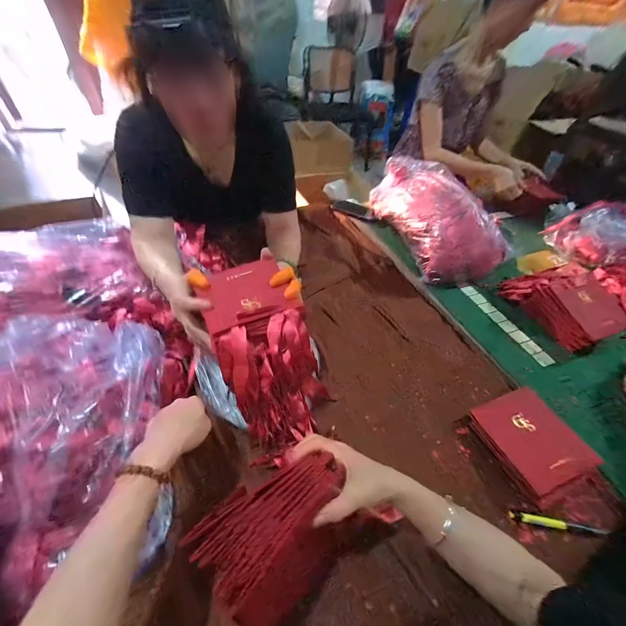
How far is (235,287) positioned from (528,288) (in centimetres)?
67.9

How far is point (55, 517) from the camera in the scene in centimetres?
31.0

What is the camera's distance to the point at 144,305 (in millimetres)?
575

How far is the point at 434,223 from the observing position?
691 mm

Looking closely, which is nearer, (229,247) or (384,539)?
(384,539)

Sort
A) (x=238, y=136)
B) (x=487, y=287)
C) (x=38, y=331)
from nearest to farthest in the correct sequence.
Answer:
(x=38, y=331), (x=238, y=136), (x=487, y=287)

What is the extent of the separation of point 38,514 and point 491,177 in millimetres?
1513

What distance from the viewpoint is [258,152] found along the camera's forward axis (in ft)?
2.247

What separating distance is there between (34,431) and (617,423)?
865mm

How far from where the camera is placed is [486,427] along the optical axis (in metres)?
0.500

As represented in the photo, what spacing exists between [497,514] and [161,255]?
760mm

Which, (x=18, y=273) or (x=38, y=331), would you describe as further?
(x=18, y=273)

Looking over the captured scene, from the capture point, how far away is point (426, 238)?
0.702 metres

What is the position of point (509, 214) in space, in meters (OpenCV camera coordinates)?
(0.753, -0.378, 1.066)

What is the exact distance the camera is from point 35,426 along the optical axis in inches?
12.66

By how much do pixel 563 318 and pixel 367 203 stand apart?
2.083ft

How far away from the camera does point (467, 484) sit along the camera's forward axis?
0.426m

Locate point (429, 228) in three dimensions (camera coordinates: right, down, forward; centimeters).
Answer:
(29.4, -21.2, 70.3)

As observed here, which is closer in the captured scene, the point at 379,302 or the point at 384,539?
the point at 384,539

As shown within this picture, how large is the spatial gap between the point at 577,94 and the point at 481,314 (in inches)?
66.69

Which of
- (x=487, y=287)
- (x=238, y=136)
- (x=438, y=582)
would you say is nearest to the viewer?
(x=438, y=582)

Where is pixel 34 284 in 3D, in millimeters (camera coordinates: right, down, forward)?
(-504, -51, 504)

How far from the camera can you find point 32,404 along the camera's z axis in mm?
329
